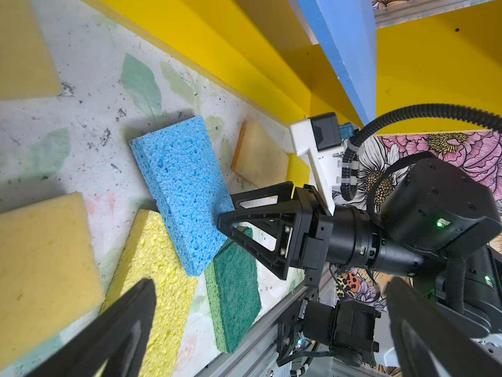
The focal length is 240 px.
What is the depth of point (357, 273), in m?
0.744
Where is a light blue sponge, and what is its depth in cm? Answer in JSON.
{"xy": [173, 153], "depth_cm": 20.2}
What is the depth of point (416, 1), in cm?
72.0
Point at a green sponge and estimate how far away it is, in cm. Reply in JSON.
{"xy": [232, 269], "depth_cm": 27.2}
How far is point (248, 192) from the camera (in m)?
0.273
